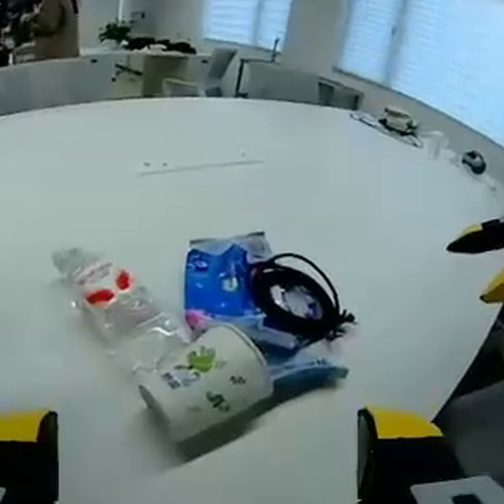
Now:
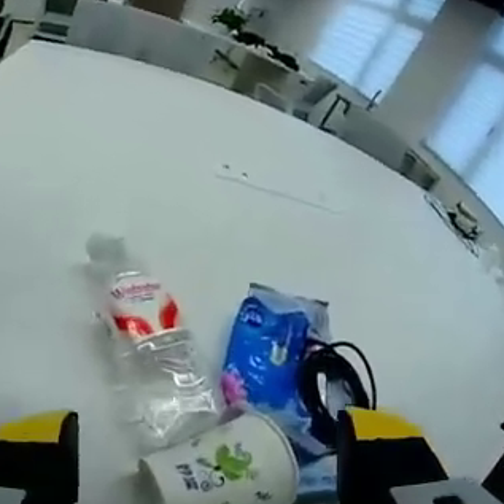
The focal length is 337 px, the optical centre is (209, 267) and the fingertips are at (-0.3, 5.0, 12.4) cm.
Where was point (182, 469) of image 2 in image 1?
[165, 377]
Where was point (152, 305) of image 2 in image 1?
[109, 278]
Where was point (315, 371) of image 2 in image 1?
[268, 285]
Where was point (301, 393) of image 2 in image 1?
[255, 303]
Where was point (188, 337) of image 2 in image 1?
[143, 290]
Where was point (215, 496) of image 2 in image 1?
[197, 389]
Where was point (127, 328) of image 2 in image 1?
[97, 301]
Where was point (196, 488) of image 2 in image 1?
[179, 386]
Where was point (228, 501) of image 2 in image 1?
[210, 391]
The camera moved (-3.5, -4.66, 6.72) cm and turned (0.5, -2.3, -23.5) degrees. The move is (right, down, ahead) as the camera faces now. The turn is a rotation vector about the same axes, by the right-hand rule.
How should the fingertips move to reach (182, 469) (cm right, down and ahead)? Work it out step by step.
In image 1: (165, 377)
Lens distortion: too large to triangulate
Depth by eye ≈ 15.5 cm
Right of the camera ≈ -1.4 cm
Down from the camera ≈ 10.7 cm
Offset = (right, down, depth) - fingertips = (-1.4, 10.7, 15.5) - (-0.3, 5.0, 12.4) = (-1.1, 5.7, 3.1) cm
Would closing now pinch that exact spot? no
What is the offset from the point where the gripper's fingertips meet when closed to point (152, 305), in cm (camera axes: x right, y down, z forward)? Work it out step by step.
In image 1: (109, 278)
Lens distortion: small
With the camera's turn undone = (109, 278) rotated by (-0.5, 2.3, 23.5) degrees = (126, 243)
Shift in y = 243 - 305 = -62 px
Pixels from centre = 243 - 267 = -24 px
Depth = (focal length · move down - pixels from centre · move ahead) / shift = (337 · (-4.66) - (-24) · 6.72) / (-62) = (-1570.42 - (-161.28)) / (-62) = -1409.14 / (-62) = 22.7 cm
Right of the camera = (x - centre x) · depth / focal length = (152 - 209) · 22.7 / 337 = -3.8 cm
Down from the camera = (y - centre y) · depth / focal length = (305 - 267) · 22.7 / 337 = 2.6 cm
Offset = (right, down, depth) - fingertips = (-3.8, 2.6, 22.7) - (-0.3, 5.0, 12.4) = (-3.5, -2.4, 10.3) cm
Would closing now pinch that exact spot? no
